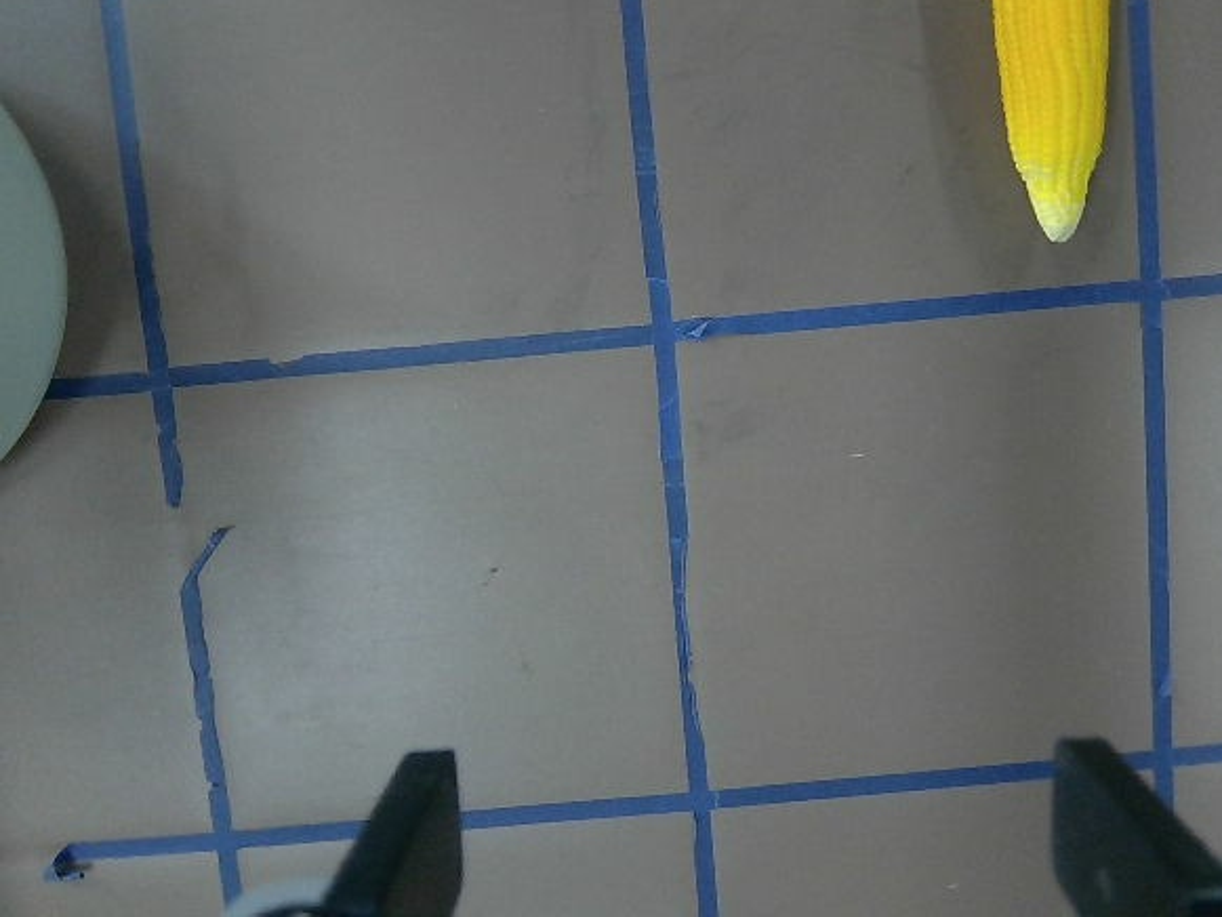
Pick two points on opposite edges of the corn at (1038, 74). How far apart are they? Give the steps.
Physical span: about 4.4 cm
Opposite edges: (1000, 74), (1105, 74)
Span in pixels = 1105 - 1000 = 105 px
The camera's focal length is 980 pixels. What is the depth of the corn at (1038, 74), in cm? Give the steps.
Depth = focal length * physical span / span in pixels = 980 * 4.4 / 105 = 41.1 cm
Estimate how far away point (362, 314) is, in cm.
47.1
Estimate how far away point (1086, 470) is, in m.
0.483
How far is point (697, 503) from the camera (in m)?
0.483
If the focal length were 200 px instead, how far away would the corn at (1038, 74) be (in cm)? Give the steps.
Depth = focal length * physical span / span in pixels = 200 * 4.4 / 105 = 8.4 cm
